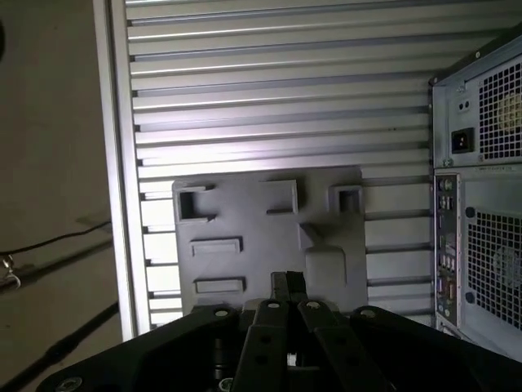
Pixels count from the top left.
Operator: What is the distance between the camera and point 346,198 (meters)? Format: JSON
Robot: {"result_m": 0.349}
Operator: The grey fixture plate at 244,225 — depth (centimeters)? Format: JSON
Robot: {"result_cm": 36.8}
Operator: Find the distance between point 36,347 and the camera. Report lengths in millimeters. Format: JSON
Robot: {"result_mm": 1189}
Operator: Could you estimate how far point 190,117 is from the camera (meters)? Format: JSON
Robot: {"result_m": 0.368}
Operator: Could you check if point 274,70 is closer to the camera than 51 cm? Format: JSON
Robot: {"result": true}
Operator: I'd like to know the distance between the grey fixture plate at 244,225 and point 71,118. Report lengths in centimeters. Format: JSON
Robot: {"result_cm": 106.1}
